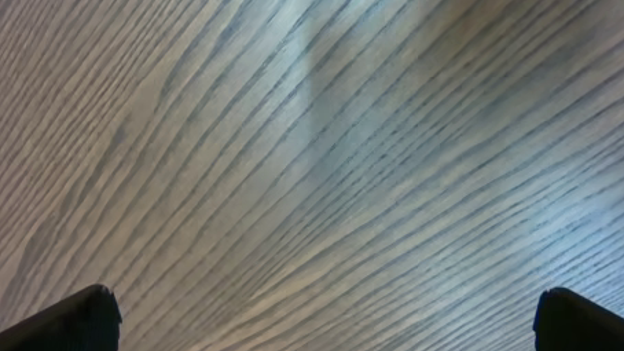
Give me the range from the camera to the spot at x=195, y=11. 20.4 centimeters
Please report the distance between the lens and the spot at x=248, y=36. 20.3 centimeters
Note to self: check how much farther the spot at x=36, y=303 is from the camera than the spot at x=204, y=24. 10.5 centimeters
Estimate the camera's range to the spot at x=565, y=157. 19.7 centimeters
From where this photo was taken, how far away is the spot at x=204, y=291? 27.4 centimeters
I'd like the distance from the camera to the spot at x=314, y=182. 22.8 centimeters
